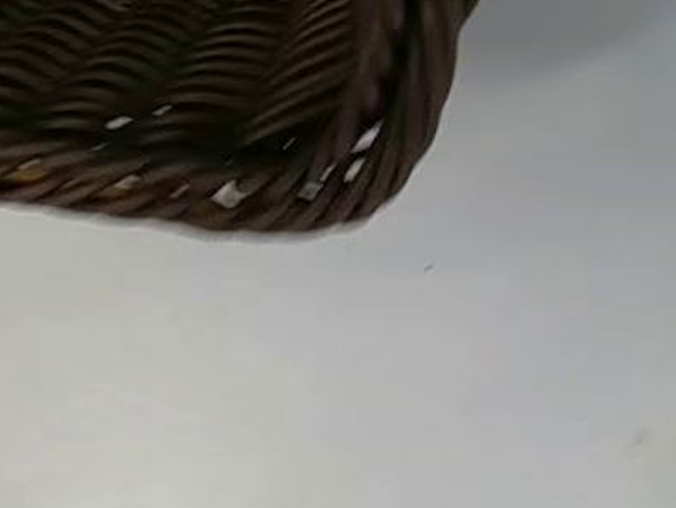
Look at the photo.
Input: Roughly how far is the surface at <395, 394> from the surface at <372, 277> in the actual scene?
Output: Taking depth into account, the surface at <395, 394> and the surface at <372, 277> are 1.7 in apart.
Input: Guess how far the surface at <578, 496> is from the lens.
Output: By my estimate, the surface at <578, 496> is 14.9 in from the camera.
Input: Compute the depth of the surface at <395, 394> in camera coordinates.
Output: The distance between the lens and the surface at <395, 394> is 14.9 in.
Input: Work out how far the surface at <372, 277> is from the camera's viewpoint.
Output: In camera coordinates, the surface at <372, 277> has a depth of 14.3 in.
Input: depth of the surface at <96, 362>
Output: Along the camera's viewing axis, the surface at <96, 362> is 15.7 in out.
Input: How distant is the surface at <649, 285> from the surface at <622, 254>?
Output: The distance from the surface at <622, 254> to the surface at <649, 285> is 0.5 in.
